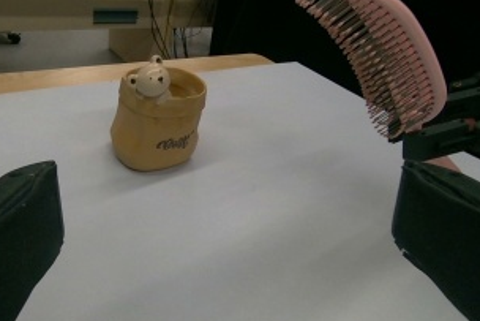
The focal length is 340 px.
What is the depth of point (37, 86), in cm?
45.6
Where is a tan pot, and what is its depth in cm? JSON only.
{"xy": [155, 128], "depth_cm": 29.5}
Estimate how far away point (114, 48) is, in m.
2.15
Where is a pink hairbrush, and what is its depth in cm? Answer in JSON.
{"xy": [368, 21], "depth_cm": 18.7}
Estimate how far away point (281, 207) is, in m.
0.32
